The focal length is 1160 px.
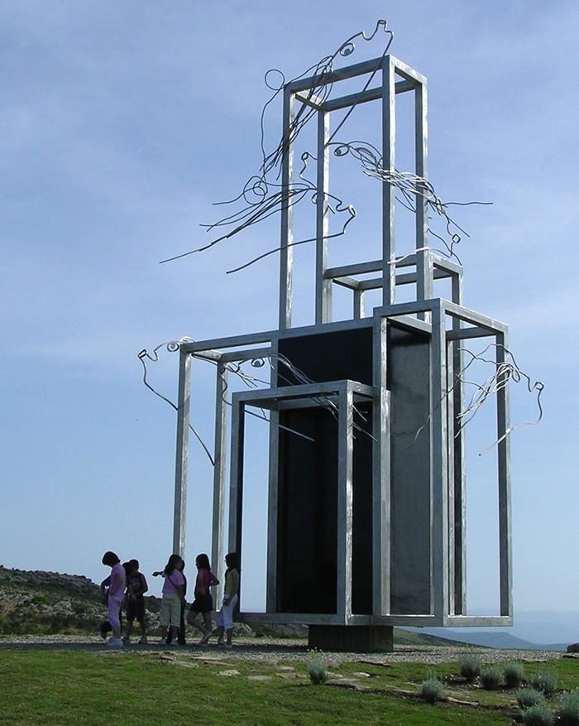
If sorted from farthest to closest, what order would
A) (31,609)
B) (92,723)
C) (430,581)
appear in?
(31,609), (430,581), (92,723)

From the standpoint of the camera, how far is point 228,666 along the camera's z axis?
13.4 meters

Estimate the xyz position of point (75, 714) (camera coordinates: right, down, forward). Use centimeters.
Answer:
(-196, 323, 1060)

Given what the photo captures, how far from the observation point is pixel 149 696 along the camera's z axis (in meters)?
11.4

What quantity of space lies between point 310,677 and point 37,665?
10.3 feet

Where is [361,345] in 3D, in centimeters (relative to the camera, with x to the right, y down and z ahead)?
(115, -28, 1834)

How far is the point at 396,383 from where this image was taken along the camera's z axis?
18.3 m

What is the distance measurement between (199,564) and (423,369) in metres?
4.69

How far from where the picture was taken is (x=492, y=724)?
35.9 ft

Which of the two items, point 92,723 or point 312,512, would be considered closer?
point 92,723

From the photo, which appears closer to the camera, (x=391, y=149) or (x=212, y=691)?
(x=212, y=691)

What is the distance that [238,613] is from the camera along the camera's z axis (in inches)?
723

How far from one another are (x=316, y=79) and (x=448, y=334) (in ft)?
16.9

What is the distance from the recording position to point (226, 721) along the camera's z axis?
1055 centimetres

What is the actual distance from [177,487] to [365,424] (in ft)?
13.1

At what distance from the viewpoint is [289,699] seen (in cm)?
1145

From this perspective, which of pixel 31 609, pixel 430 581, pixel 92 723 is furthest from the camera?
pixel 31 609

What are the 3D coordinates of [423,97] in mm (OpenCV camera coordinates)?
(2364, -4669, 20312)

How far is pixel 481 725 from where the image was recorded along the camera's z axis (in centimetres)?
1091

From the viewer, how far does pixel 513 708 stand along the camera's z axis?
11.7m

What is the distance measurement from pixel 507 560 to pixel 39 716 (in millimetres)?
9953

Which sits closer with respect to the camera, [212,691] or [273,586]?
[212,691]

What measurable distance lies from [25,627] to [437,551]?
1054 centimetres
